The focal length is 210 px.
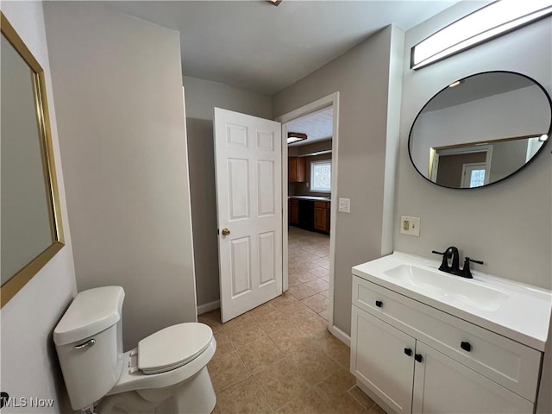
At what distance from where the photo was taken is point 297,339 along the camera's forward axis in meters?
1.87

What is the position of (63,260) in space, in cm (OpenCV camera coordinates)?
(-106, 27, 107)

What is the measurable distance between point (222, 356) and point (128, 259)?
41.1 inches

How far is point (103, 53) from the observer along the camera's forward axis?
1227mm

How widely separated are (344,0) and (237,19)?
24.8 inches

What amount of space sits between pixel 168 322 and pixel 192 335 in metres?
0.40

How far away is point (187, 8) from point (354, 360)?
2358mm

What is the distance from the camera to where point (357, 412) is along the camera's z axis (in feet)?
4.13

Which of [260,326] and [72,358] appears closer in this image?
[72,358]

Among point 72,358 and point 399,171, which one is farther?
point 399,171

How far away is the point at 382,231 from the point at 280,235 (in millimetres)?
1215

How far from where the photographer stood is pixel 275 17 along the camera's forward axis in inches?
51.4

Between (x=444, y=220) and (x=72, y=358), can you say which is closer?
(x=72, y=358)

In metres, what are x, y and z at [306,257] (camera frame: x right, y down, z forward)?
(0.57, 0.93, 3.96)

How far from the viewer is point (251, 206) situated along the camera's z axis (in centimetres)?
218

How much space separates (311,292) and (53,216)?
2.45m

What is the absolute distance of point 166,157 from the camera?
1.43 meters

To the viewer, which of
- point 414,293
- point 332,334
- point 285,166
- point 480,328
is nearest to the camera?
point 480,328

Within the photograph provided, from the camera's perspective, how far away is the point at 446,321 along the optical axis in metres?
0.93

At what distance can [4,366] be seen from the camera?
0.57 m

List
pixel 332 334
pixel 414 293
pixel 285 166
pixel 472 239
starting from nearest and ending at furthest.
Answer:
pixel 414 293 < pixel 472 239 < pixel 332 334 < pixel 285 166

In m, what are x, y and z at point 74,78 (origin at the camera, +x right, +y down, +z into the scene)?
(-1.10, -0.70, 1.17)

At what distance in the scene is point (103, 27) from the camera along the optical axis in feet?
4.01
